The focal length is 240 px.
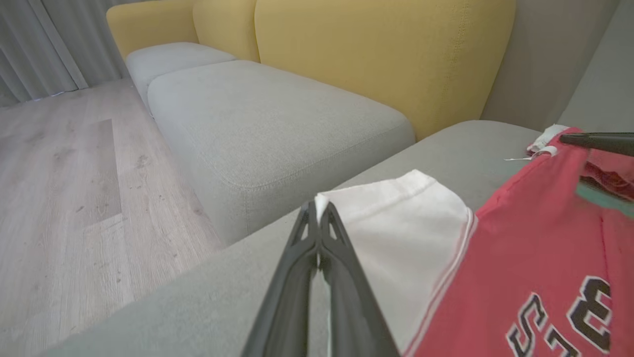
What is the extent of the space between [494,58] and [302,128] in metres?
0.59

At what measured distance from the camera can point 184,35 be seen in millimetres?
2058

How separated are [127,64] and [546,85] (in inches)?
99.21

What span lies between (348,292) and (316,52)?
1.06 meters

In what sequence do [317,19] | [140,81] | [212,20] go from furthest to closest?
[212,20]
[140,81]
[317,19]

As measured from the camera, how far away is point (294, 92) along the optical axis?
0.77 meters

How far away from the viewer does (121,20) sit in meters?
1.82

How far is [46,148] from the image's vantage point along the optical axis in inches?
53.85

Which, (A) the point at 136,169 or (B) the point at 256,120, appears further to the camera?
(A) the point at 136,169

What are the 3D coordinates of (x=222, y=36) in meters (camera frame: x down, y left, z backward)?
(-1.037, 0.644, -1.621)

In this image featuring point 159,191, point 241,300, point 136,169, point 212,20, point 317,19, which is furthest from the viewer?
point 212,20

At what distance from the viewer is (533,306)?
0.696 feet

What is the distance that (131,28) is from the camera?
1.87 meters

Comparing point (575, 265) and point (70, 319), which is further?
point (70, 319)

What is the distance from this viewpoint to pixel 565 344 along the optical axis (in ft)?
0.61

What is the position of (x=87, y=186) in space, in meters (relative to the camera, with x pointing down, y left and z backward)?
(-0.012, 1.031, -1.044)

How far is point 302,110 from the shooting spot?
2.112 ft

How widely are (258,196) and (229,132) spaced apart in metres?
0.22

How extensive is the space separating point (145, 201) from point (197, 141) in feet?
1.82

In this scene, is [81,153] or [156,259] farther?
[81,153]

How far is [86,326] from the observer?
57.7cm

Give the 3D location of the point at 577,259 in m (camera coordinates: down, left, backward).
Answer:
(0.076, -0.281, -0.245)

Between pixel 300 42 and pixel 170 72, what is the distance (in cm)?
65.6
